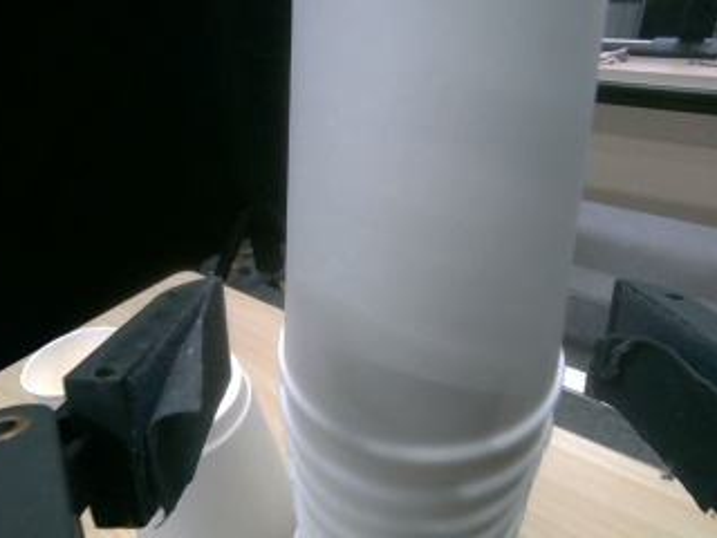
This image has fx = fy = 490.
Q1. Need depth of the surface at column 122, row 225 from the camera.
A1. Depth: 985 mm.

Q2. Need depth of the surface at column 590, row 149 from the camera.
A2. Depth: 1469 mm.

Q3. Need depth of the surface at column 258, row 353 from the camera.
A3. Depth: 584 mm.

Q4. Need depth of the surface at column 90, row 149 from the camera.
A4. Depth: 886 mm.

Q5. Need depth of the surface at column 135, row 247 from the camera.
A5. Depth: 1029 mm.

